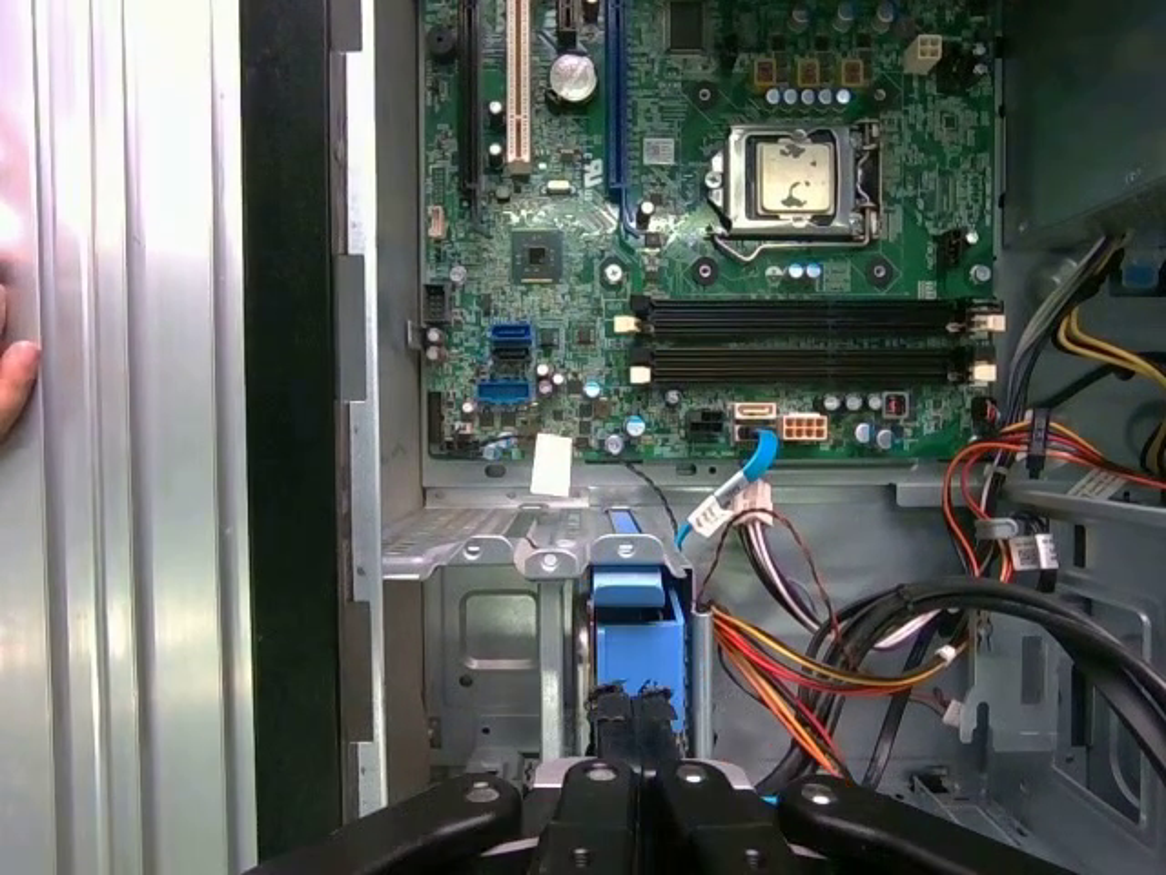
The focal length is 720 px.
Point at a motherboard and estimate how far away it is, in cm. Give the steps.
Location: (711, 214)
Edges: (423, 230), (992, 230)
Apparent span = 992 - 423 = 569 px
Physical span: about 24.4 cm
Distance = focal length * physical span / apparent span = 720 * 24.4 / 569 = 30.9 cm
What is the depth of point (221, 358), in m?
0.325
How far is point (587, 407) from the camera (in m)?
0.308
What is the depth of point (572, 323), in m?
0.307
